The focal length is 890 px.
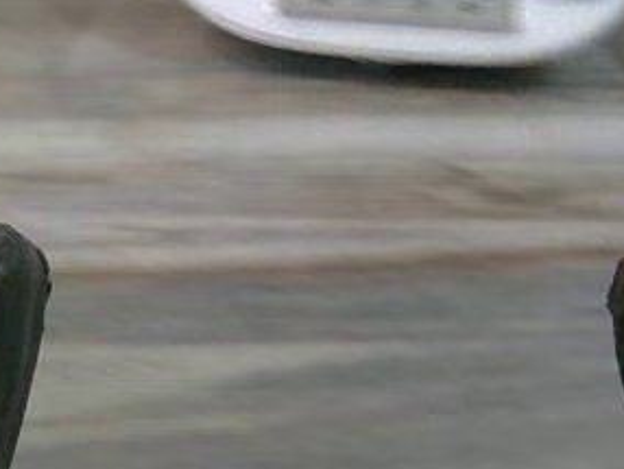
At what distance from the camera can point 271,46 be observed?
488mm

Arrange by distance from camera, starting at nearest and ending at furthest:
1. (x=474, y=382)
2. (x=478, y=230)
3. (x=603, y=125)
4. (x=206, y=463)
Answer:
(x=206, y=463)
(x=474, y=382)
(x=478, y=230)
(x=603, y=125)

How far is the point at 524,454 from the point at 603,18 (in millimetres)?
280

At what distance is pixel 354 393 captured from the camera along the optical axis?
242 millimetres

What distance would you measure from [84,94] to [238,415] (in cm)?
23.1

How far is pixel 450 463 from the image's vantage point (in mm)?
222

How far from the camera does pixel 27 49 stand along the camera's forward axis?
46.2 centimetres

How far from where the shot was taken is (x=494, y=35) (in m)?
0.436

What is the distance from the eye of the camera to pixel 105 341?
0.252m

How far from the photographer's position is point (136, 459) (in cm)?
21.4

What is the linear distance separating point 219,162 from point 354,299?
10.5 cm

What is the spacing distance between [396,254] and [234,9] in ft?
0.618

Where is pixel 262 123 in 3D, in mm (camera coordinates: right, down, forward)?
(-22, -50, 398)

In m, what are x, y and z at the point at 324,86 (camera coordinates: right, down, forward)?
(0.005, -0.074, 0.442)

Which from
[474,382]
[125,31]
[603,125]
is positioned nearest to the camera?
[474,382]

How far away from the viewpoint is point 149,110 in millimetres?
402

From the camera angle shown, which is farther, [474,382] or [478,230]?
[478,230]

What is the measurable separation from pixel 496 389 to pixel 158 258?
0.116 m

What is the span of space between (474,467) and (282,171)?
16.7 cm

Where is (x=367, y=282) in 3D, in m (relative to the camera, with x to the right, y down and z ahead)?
(0.018, 0.015, 0.290)

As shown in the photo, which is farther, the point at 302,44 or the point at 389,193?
the point at 302,44

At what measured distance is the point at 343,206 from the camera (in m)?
0.335
